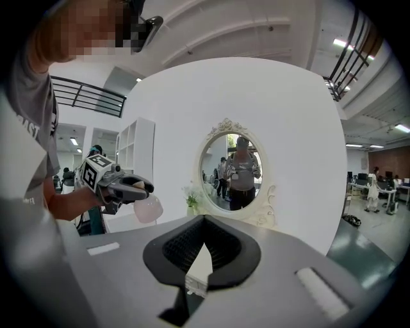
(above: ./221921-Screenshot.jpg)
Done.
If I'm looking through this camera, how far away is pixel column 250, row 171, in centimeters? 62.6 cm
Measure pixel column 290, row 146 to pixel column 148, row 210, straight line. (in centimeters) 78.5 cm
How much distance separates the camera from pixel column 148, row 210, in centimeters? 21.7 cm
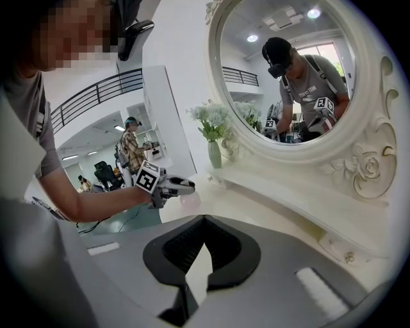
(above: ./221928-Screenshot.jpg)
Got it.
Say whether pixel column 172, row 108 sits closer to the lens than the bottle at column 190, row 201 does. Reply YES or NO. NO
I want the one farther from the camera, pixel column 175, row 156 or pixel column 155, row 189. Pixel column 175, row 156
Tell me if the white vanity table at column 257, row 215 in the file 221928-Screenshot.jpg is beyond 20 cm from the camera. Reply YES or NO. YES
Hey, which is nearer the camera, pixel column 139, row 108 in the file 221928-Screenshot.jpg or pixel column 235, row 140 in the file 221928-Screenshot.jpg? Pixel column 235, row 140 in the file 221928-Screenshot.jpg
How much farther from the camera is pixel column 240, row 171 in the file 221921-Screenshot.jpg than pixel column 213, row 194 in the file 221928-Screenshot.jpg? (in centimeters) 21.3 cm
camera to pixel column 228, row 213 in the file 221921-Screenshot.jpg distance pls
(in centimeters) 69.0 cm
